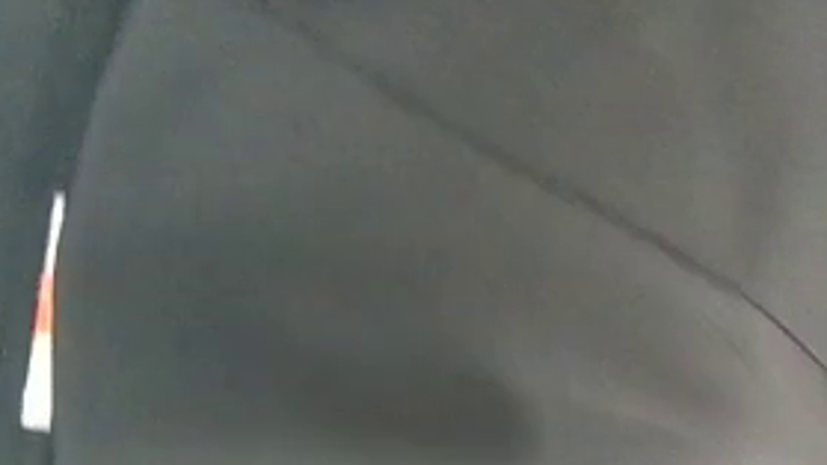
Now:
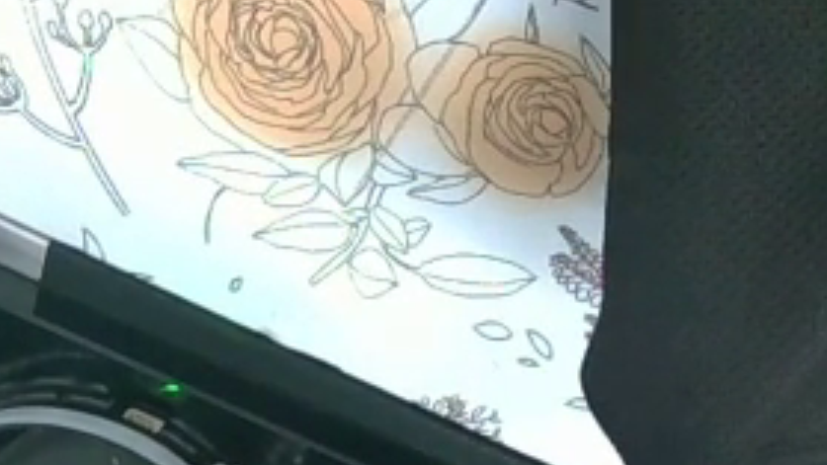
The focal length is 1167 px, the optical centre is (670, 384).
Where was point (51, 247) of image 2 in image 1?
out of view
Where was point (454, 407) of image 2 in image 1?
out of view
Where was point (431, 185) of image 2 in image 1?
out of view
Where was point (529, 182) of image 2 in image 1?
out of view
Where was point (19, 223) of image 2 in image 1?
out of view
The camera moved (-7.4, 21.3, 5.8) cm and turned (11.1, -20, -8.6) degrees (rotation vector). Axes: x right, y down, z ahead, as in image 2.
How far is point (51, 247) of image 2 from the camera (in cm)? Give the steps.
In image 1: out of view, so can't triangulate
Estimated depth ≈ 21.1 cm
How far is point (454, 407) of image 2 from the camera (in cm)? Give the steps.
In image 1: out of view, so can't triangulate
Estimated depth ≈ 21.9 cm
